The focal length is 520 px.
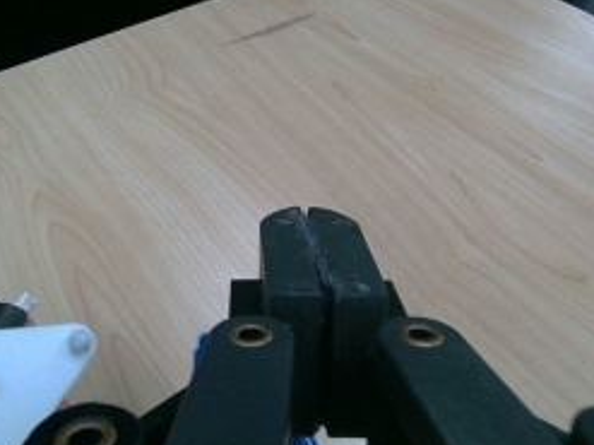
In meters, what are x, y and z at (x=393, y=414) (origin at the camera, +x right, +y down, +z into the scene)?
(0.013, 0.025, 0.069)

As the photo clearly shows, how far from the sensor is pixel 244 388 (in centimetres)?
6.0

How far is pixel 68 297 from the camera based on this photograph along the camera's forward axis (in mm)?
270

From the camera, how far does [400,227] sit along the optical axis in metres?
0.310

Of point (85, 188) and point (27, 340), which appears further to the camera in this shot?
point (85, 188)

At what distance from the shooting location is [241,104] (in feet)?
1.233

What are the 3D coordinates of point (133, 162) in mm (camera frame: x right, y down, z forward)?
(-107, -39, 336)

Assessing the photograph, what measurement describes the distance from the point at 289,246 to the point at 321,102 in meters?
0.304

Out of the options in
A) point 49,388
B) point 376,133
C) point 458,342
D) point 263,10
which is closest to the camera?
point 458,342

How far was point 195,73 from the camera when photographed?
1.310 feet

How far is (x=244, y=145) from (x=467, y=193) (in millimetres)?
146

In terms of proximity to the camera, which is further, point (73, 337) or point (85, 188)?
point (85, 188)

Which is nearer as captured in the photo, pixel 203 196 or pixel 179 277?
pixel 179 277

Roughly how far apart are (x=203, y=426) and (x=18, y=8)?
0.871 metres

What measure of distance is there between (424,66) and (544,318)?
0.221m

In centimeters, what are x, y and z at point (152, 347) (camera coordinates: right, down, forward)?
(-7.2, 6.2, 25.5)

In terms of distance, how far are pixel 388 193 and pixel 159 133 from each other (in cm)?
15.9

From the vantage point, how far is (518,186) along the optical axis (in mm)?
334

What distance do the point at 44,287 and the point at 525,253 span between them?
0.266 m

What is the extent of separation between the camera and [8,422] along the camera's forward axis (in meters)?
0.106

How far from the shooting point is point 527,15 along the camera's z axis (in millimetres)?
463

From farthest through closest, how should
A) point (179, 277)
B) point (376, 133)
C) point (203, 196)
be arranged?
point (376, 133), point (203, 196), point (179, 277)

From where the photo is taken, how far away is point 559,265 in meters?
0.297
